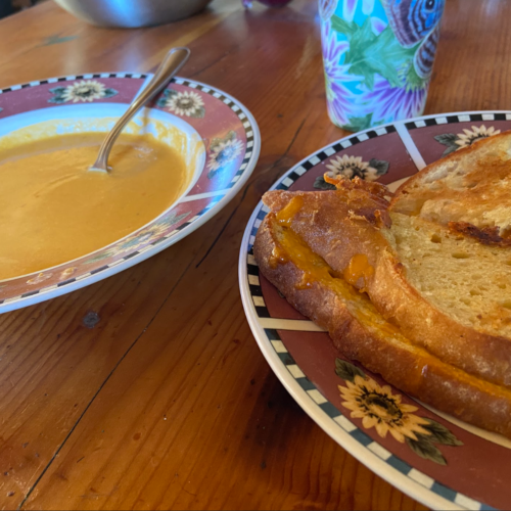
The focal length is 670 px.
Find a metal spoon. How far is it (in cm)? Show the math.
Pixel: (140, 101)
Opposite edges: (90, 170), (183, 48)
Size in pixels = √((183 - 90)² + (170 - 48)²) = 153 px
Physical size ≈ 11.0 cm
Distance = focal length · physical size / size in pixels = 670 · 11.0 / 153 = 48.2 cm
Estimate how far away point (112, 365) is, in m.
0.331
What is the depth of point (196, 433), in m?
0.303
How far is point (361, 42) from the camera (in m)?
0.417
